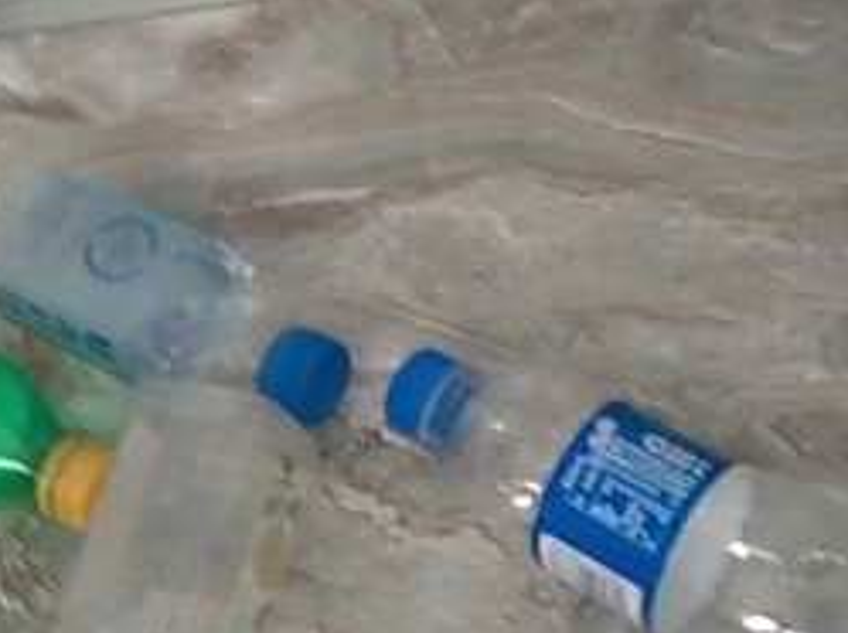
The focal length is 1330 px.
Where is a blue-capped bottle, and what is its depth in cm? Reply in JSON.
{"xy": [631, 515], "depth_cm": 37.3}
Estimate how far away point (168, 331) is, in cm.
45.8
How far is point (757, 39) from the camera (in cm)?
51.6
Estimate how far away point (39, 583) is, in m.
0.48
